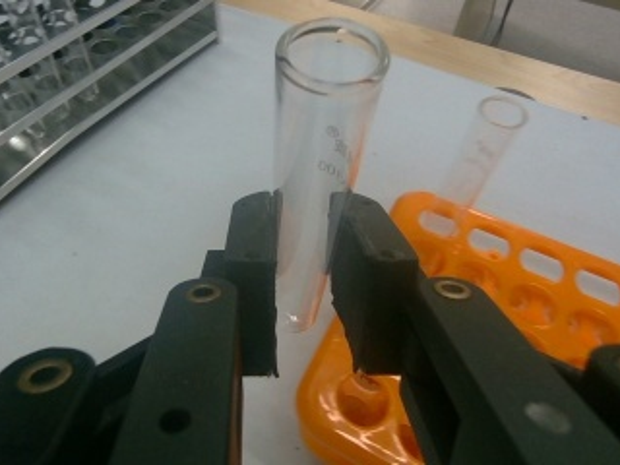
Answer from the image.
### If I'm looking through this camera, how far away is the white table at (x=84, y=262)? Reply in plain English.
From the viewpoint of this photo, the white table at (x=84, y=262) is 0.223 m away.

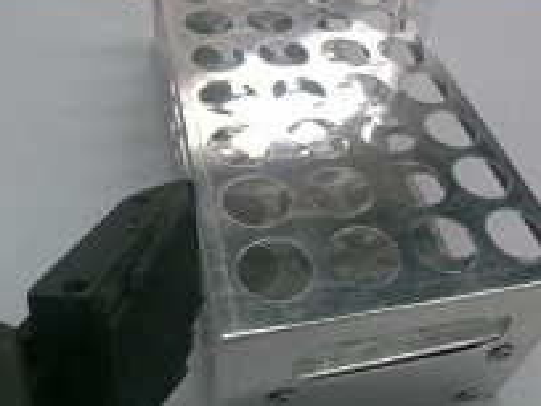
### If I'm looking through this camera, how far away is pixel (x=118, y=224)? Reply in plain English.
From the viewpoint of this photo, pixel (x=118, y=224) is 0.084 m away.

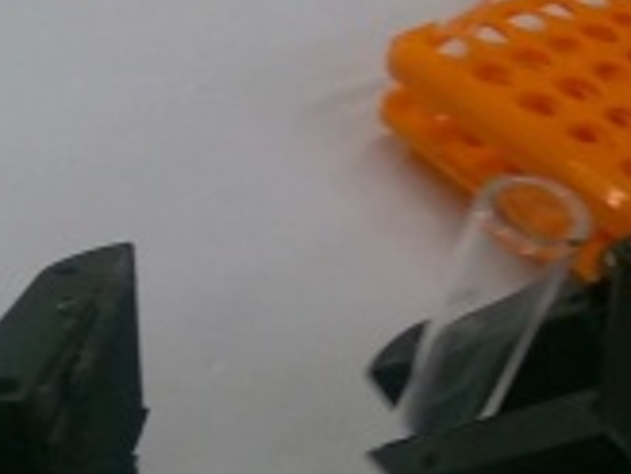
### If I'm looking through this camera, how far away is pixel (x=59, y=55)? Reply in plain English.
From the viewpoint of this photo, pixel (x=59, y=55) is 0.372 m away.

